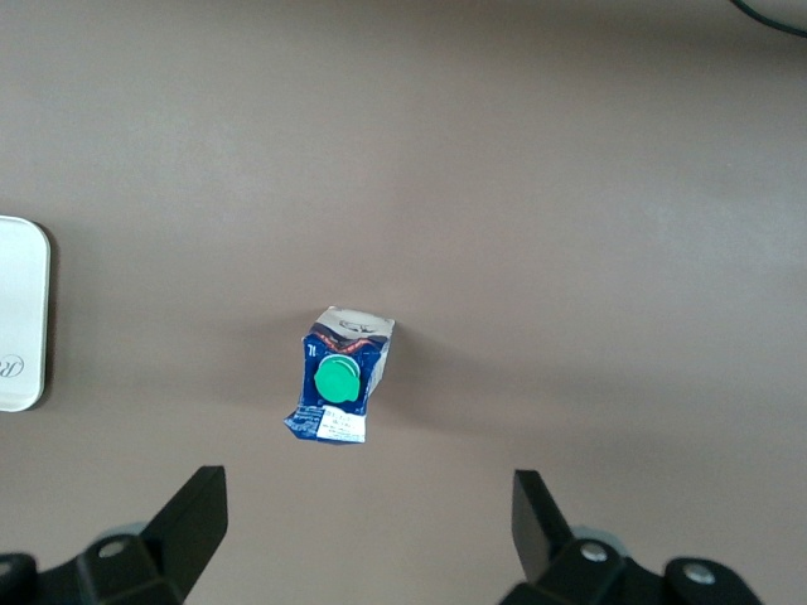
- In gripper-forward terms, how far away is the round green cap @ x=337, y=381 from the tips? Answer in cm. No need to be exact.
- 18 cm ahead.
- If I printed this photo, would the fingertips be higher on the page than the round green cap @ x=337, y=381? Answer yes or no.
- No.
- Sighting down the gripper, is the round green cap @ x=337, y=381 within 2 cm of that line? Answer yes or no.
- no
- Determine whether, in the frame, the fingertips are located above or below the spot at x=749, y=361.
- In the frame, the fingertips are below the spot at x=749, y=361.
